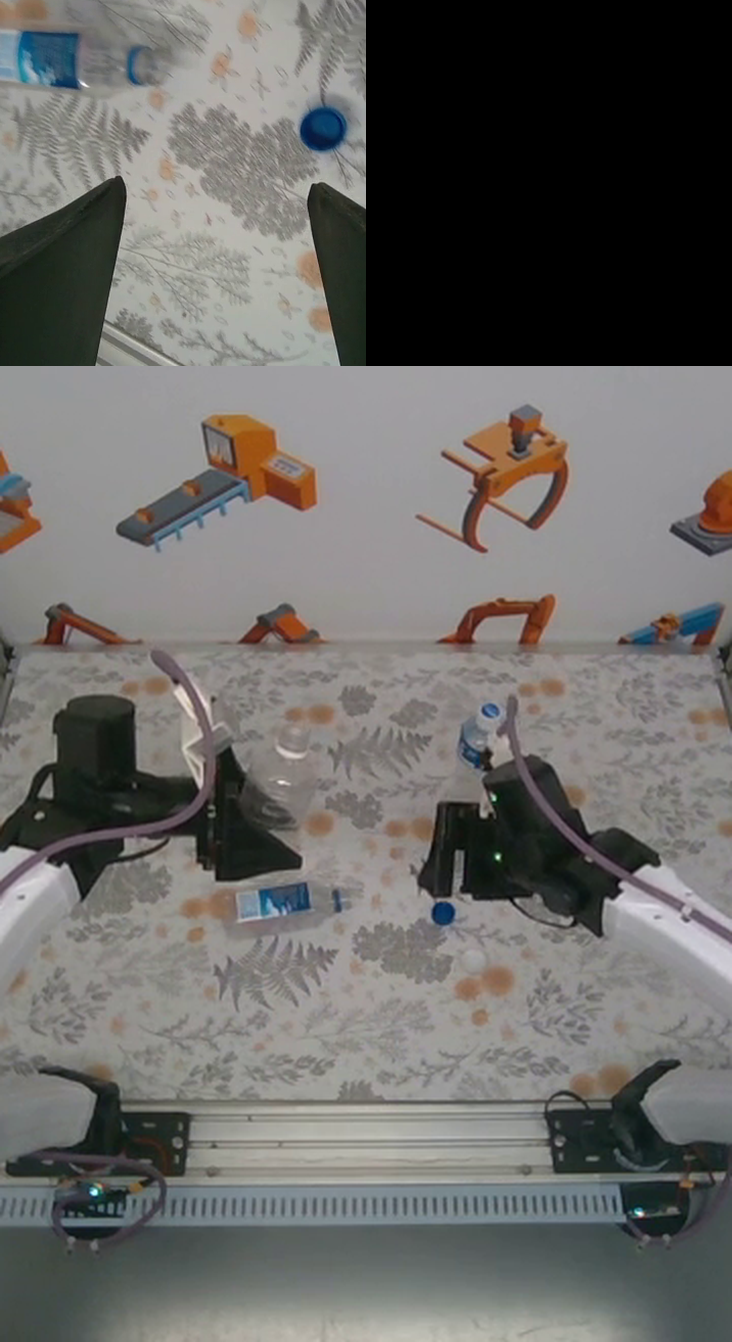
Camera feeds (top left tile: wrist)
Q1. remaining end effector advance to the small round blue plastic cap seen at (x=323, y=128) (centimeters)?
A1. 10.0 centimeters

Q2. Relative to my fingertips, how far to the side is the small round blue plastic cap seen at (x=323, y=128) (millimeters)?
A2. right: 71 millimeters

